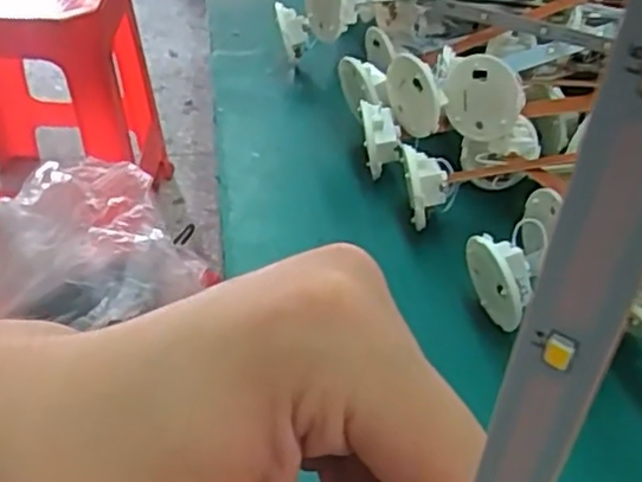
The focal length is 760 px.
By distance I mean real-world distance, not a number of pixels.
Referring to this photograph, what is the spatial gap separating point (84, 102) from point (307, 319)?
49.01 inches

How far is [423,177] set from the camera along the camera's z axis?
0.332m

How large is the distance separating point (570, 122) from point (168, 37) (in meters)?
2.120

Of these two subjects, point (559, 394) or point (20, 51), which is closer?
point (559, 394)

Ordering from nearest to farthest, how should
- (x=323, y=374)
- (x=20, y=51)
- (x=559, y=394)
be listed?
(x=559, y=394), (x=323, y=374), (x=20, y=51)

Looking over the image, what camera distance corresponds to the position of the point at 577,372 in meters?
0.081

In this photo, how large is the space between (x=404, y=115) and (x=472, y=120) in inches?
1.32

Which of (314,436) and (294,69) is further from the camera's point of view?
(294,69)

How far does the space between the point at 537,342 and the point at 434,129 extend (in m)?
0.283

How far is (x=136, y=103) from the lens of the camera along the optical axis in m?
1.579

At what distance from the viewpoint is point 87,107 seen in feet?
4.258

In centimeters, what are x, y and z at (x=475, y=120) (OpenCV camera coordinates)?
(7.2, -5.6, 35.3)

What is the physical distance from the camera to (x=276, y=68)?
1.562ft

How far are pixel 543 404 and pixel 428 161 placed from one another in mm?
263

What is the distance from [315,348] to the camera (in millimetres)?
126

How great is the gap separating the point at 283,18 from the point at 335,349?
36.3cm

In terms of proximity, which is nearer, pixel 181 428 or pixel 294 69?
pixel 181 428

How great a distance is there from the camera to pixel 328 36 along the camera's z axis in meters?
0.391

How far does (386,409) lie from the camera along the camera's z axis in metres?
0.125

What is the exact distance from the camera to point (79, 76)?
4.073 ft

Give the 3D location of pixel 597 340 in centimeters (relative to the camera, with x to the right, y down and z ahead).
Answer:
(2.9, 1.0, 7.7)

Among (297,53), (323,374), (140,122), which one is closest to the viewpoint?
(323,374)

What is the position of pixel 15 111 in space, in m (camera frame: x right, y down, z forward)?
(-0.674, -0.285, 1.694)
